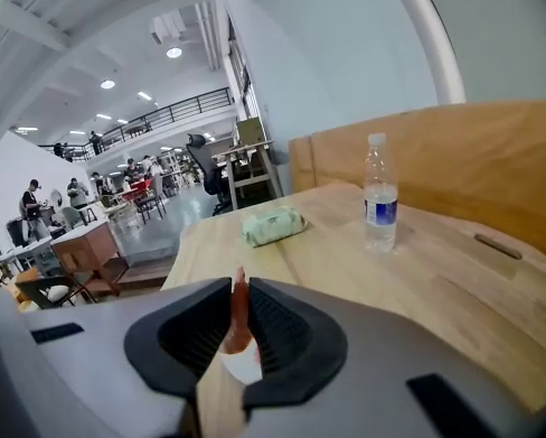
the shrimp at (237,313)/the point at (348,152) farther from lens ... the point at (348,152)
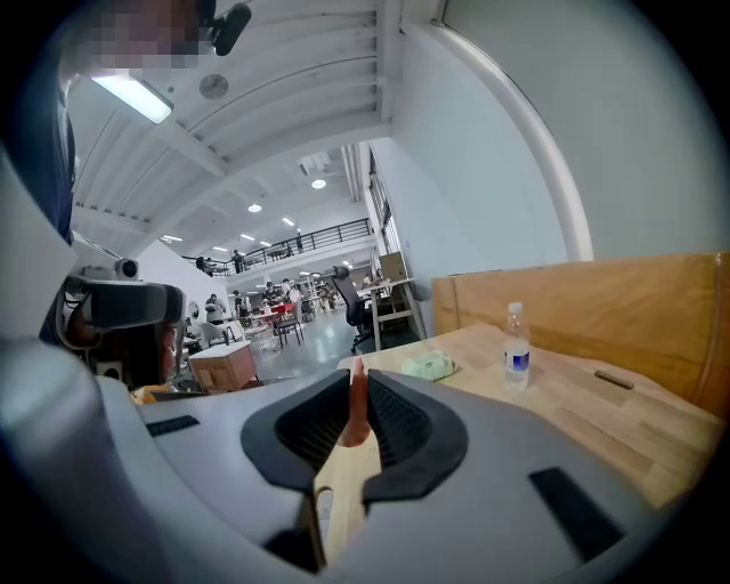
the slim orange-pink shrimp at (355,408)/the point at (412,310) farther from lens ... the point at (412,310)
